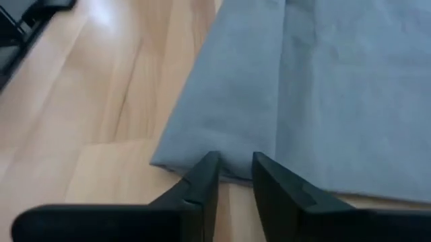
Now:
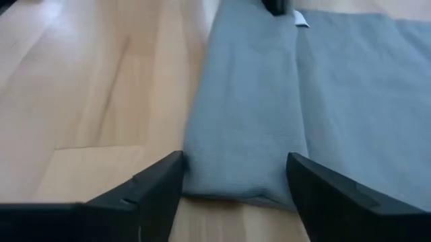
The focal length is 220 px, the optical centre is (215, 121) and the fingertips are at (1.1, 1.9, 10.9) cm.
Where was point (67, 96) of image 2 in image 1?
[93, 98]
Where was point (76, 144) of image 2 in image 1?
[99, 140]
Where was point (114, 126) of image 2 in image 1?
[128, 122]
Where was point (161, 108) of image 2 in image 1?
[167, 104]
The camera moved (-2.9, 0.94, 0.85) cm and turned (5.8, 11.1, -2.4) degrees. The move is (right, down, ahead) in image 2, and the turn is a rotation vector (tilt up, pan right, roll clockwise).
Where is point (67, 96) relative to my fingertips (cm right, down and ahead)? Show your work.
Same point in image 1: (93, 98)
Lens distortion: small
Without the rotation = (93, 98) rotated by (-5.8, -11.1, 2.4) degrees = (32, 112)
Parallax in x = 32 - 67 = -35 px
Pixels from centre = 32 - 215 = -183 px
Depth = (focal length · move right - pixels from centre · move ahead) / parallax = (220 · (-2.9) - (-183) · 0.85) / (-35) = (-638 - (-155.55)) / (-35) = -482.45 / (-35) = 13.8 cm
Right of the camera = (x - centre x) · depth / focal length = (67 - 215) · 13.8 / 220 = -9.3 cm
Down from the camera = (y - centre y) · depth / focal length = (96 - 121) · 13.8 / 220 = -1.6 cm
Offset = (right, down, depth) - fingertips = (-9.3, -1.6, 13.8) - (1.1, 1.9, 10.9) = (-10.4, -3.5, 2.9) cm
Between the fingers? no
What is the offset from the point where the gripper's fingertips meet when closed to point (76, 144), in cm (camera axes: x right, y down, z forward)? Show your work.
Same point in image 1: (99, 140)
Lens distortion: small
Without the rotation = (99, 140) rotated by (-5.8, -11.1, 2.4) degrees = (34, 160)
Parallax in x = 34 - 76 = -42 px
Pixels from centre = 34 - 215 = -181 px
Depth = (focal length · move right - pixels from centre · move ahead) / parallax = (220 · (-2.9) - (-181) · 0.85) / (-42) = (-638 - (-153.85)) / (-42) = -484.15 / (-42) = 11.5 cm
Right of the camera = (x - centre x) · depth / focal length = (76 - 215) · 11.5 / 220 = -7.3 cm
Down from the camera = (y - centre y) · depth / focal length = (144 - 121) · 11.5 / 220 = 1.2 cm
Offset = (right, down, depth) - fingertips = (-7.3, 1.2, 11.5) - (1.1, 1.9, 10.9) = (-8.4, -0.7, 0.6) cm
Between the fingers? no
